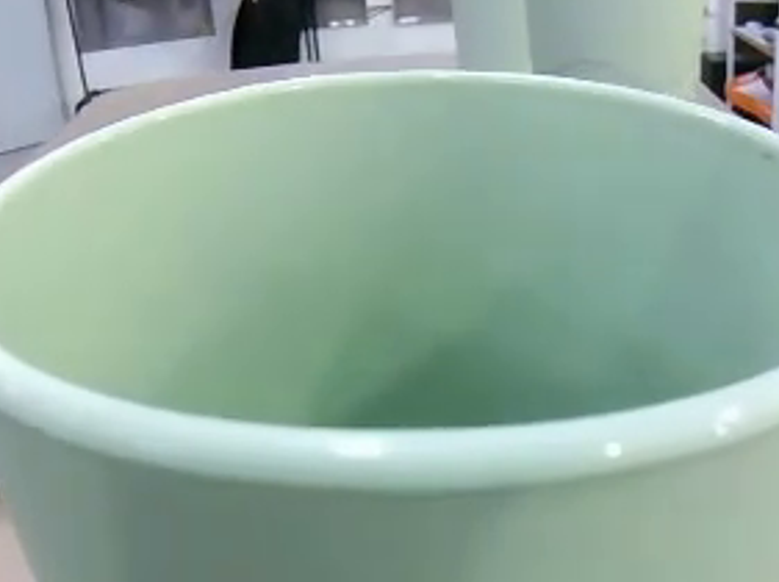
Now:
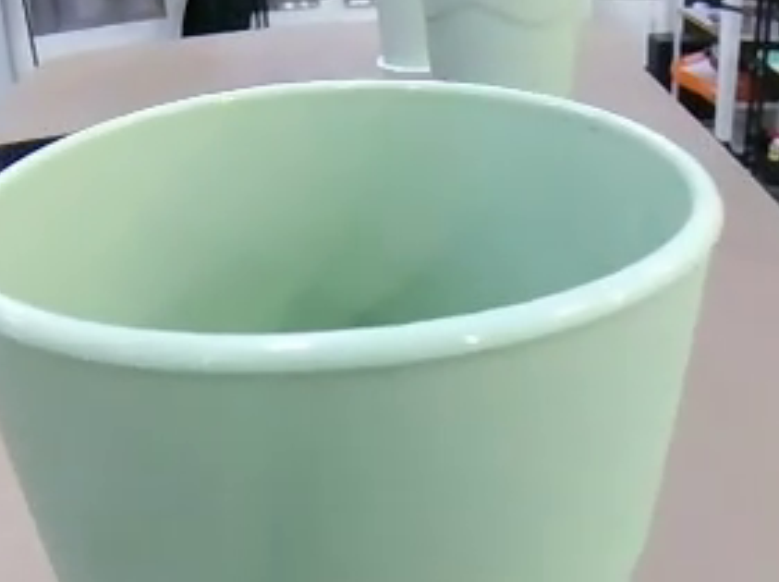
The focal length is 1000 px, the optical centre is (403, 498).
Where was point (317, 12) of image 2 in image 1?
[366, 30]
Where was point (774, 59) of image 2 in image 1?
out of view
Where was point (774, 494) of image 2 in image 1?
out of view
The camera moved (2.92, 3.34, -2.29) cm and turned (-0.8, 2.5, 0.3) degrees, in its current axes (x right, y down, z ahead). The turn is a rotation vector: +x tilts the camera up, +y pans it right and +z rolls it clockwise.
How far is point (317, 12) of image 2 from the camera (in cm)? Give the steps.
Same point in image 1: (366, 30)
Lens distortion: too large to triangulate
Depth ~ 383.1 cm
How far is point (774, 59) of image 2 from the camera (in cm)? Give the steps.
Same point in image 1: out of view, so can't triangulate
Depth ~ 264.6 cm
